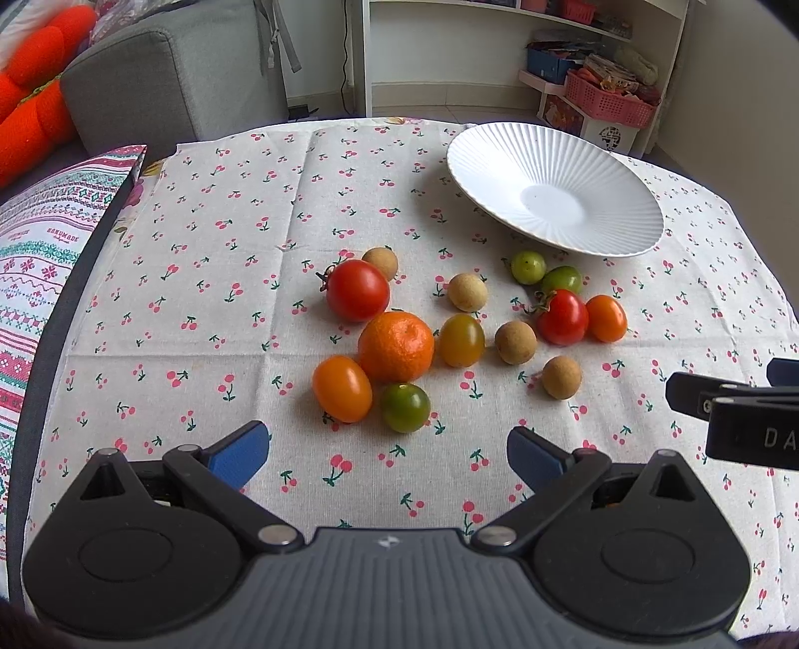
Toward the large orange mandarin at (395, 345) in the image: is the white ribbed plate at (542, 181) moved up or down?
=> Down
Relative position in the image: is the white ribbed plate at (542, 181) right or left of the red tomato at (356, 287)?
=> Right
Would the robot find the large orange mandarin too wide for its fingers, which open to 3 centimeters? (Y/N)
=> Y
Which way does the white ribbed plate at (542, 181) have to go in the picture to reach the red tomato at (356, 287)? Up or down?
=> Down
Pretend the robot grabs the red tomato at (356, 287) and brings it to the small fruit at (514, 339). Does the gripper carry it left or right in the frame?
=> Right
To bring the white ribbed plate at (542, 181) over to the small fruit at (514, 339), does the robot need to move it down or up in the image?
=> Down
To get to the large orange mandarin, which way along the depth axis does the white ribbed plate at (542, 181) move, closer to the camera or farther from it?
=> Closer
